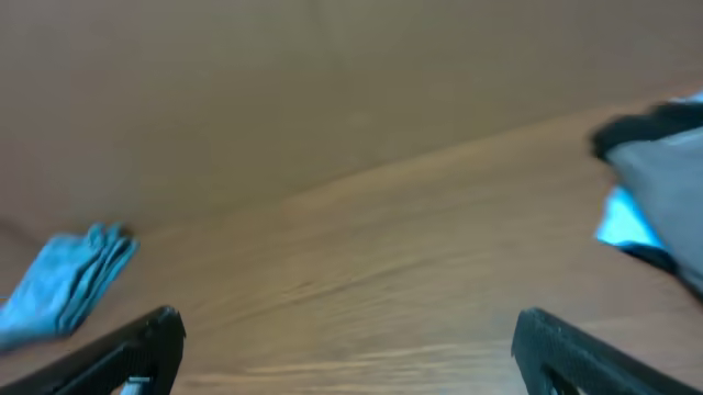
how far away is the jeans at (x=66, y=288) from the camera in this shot 64.6 cm
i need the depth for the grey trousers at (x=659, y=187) 35.4 cm
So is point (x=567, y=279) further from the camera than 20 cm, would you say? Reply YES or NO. YES
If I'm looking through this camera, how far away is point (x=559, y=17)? 50.6 cm
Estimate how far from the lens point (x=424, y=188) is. 56.9 cm
